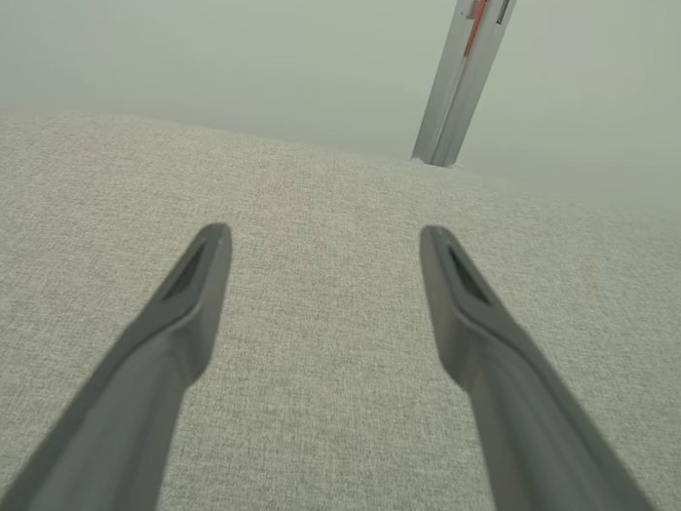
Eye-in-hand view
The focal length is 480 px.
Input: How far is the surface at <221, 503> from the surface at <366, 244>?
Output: I'd say 7.2 inches.
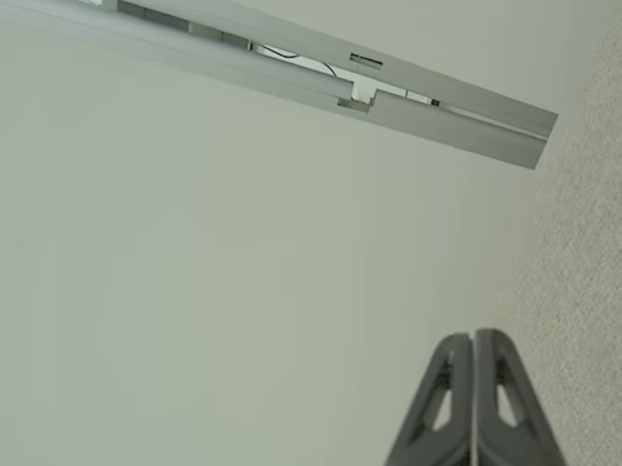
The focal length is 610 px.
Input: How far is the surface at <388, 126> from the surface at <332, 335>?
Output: I'd say 13.0 inches.
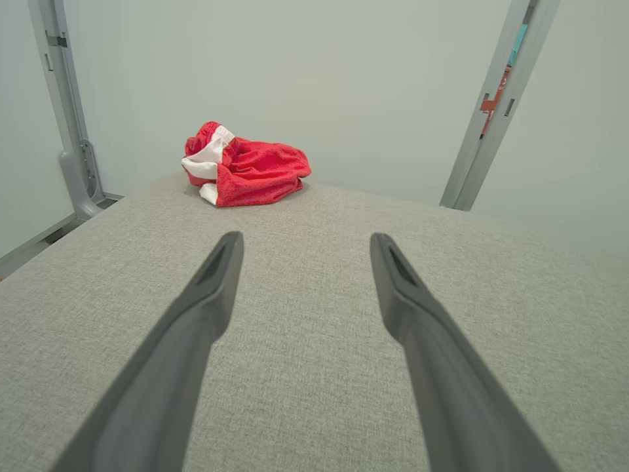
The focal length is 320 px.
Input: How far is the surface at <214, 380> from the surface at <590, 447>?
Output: I'd say 9.5 inches.
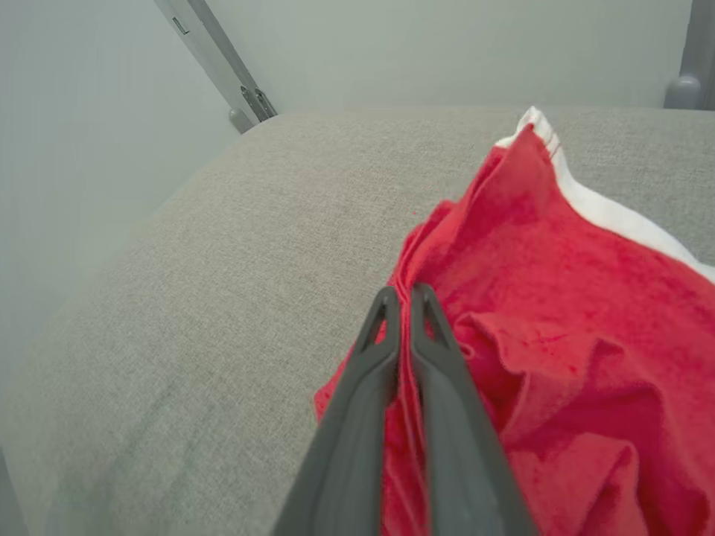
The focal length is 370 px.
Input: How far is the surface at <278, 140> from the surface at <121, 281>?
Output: I'd say 9.1 inches.
